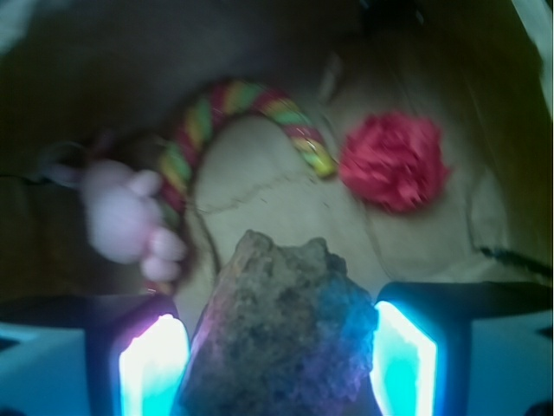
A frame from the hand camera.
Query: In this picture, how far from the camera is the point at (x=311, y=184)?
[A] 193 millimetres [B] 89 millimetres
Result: A
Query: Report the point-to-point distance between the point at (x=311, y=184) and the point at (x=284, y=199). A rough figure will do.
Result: 21 millimetres
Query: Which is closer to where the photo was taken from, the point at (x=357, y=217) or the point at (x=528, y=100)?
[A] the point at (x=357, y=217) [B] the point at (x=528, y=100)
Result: B
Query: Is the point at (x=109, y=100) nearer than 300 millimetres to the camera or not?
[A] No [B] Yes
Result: B
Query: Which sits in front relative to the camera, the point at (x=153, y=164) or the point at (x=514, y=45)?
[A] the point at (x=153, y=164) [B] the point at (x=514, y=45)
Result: B
